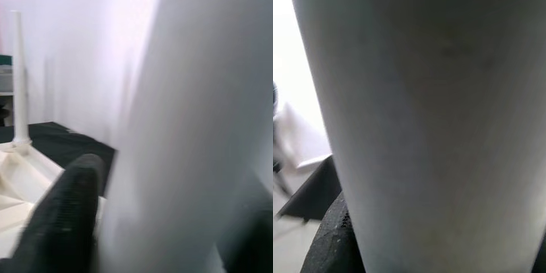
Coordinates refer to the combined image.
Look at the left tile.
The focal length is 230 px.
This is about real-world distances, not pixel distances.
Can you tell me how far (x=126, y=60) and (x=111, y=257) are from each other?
0.754 m

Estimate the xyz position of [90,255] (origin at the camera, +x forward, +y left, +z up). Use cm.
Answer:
(6.6, 1.3, -3.4)

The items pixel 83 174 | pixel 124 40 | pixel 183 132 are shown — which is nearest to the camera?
pixel 83 174

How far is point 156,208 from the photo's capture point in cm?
8.4

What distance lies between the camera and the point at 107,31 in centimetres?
79.3

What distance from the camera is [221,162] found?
0.091m

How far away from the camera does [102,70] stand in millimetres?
834

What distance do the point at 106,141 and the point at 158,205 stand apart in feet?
2.605

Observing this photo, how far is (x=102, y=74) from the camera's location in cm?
83.6

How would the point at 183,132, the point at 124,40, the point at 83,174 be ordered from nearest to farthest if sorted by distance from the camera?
the point at 83,174
the point at 183,132
the point at 124,40

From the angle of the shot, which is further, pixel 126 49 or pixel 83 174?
pixel 126 49

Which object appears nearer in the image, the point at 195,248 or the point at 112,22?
the point at 195,248

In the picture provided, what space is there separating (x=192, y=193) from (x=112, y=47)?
784 millimetres

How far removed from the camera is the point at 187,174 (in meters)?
0.091

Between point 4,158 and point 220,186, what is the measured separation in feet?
1.992

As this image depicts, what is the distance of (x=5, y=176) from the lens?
0.505 metres

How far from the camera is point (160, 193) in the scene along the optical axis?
0.288ft

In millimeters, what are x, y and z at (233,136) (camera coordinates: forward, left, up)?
(98, -41, 0)

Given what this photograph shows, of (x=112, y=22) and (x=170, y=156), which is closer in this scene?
(x=170, y=156)

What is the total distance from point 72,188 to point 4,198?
0.419 m

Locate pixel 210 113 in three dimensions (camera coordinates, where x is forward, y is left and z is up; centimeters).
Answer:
(10.3, -3.2, 1.0)

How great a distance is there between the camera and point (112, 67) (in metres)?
0.805

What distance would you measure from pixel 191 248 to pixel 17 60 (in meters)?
0.704
